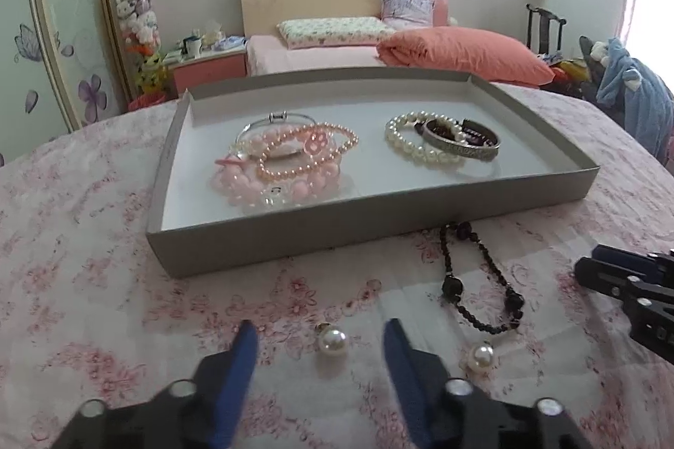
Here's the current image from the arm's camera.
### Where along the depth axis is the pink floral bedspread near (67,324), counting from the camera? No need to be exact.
~14 centimetres.

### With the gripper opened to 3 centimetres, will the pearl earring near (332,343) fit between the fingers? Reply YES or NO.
YES.

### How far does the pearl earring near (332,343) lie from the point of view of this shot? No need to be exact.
~13 centimetres.

